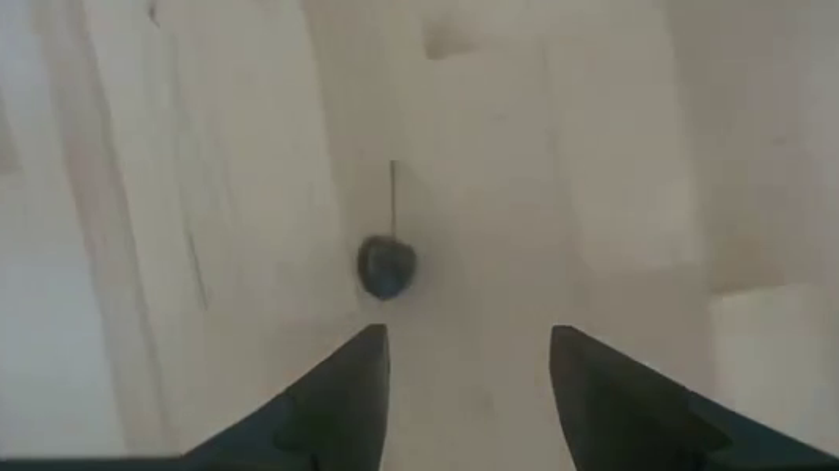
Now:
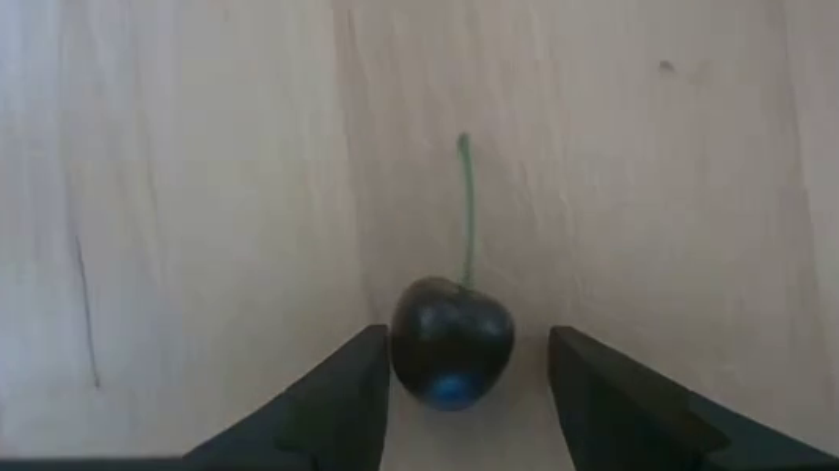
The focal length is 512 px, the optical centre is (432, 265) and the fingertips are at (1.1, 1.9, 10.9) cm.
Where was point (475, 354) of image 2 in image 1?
[399, 270]
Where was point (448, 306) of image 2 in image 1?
[384, 249]
